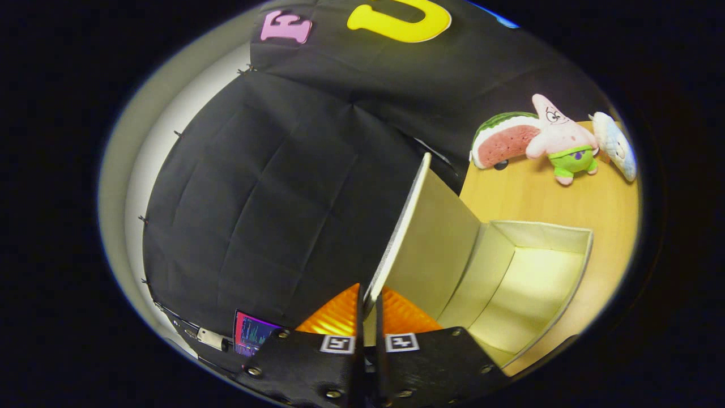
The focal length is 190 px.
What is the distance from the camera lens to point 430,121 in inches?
28.93

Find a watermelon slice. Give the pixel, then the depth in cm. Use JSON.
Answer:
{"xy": [501, 141], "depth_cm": 38.0}

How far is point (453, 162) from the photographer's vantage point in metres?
0.978

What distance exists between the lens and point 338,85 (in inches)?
28.77

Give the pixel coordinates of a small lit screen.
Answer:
(252,335)

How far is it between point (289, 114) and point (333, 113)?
0.235 m

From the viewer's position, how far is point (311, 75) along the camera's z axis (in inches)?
27.41

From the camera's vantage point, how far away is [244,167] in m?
0.721

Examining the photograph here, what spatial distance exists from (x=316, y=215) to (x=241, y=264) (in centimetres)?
46.7

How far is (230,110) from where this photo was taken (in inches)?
27.19

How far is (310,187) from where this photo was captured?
80.6 cm

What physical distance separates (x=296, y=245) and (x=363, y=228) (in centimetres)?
32.1

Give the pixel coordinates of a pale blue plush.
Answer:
[614,144]

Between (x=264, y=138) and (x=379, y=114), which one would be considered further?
(x=379, y=114)

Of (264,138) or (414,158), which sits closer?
(264,138)

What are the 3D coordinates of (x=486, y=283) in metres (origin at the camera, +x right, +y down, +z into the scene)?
(0.212, 0.147, 0.260)

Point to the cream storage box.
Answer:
(572, 283)

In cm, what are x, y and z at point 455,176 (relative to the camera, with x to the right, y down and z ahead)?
(54.6, -25.0, 105.7)

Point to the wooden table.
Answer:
(538, 192)

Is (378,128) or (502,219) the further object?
(378,128)

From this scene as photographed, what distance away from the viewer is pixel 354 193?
86.0 cm

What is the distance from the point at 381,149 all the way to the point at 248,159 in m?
0.667
